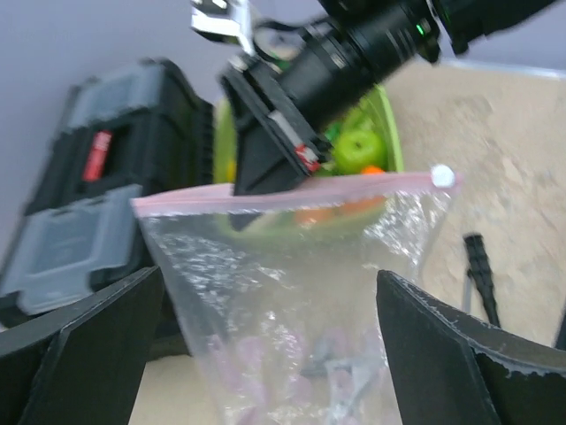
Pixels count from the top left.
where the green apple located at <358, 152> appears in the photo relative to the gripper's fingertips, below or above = above
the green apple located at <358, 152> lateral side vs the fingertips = right
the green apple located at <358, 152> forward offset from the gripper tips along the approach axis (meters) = 0.348
